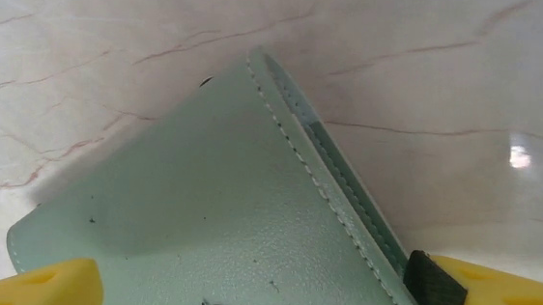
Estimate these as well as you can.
Lining my fingers up with the card holder located at (224, 219) takes a sideways move of 7 millimeters to the left.
